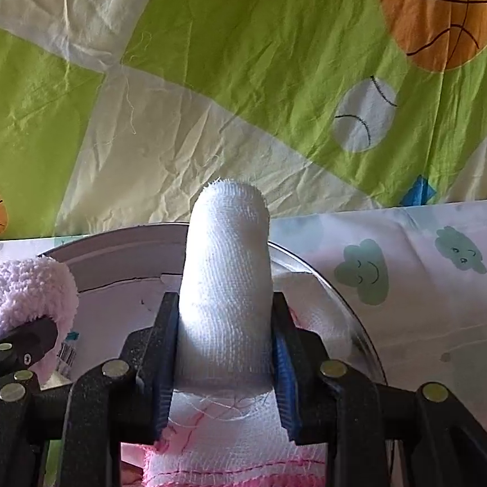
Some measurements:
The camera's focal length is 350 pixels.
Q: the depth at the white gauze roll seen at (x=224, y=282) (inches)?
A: 4.0 in
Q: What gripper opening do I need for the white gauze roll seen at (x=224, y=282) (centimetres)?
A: 2.9 cm
